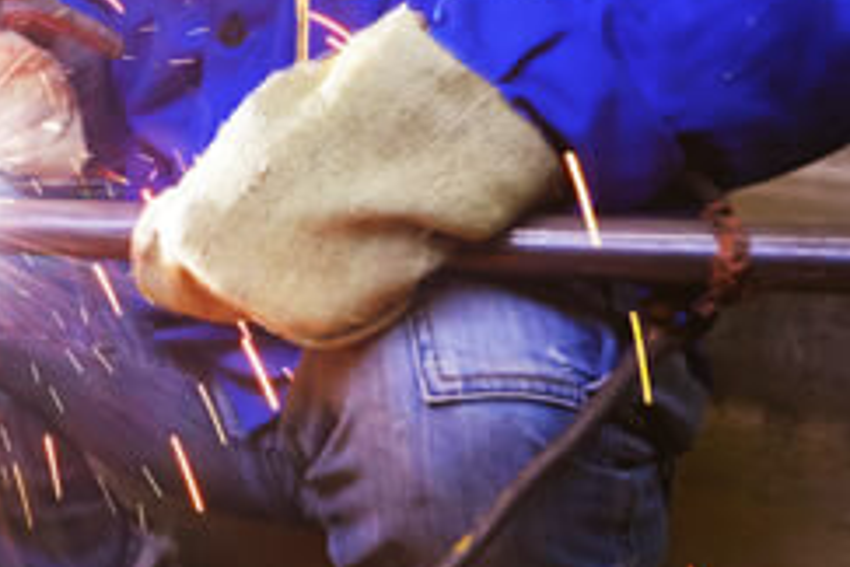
As for pixel (22,169) and the metal pipe seen at (501,253), the farther away is pixel (22,169).
The image puts the white welding glove seen at (344,190) at a depth of 39.1 inches.
The camera is separated from pixel (515,15) by 40.0 inches.
From the lens, pixel (47,509) is about 53.8 inches away.
Pixel (141,334) sits 50.2 inches from the camera.
The real-world distance between the metal pipe seen at (501,253) and the white welding glove seen at (344,190) is approximately 2.8 inches.
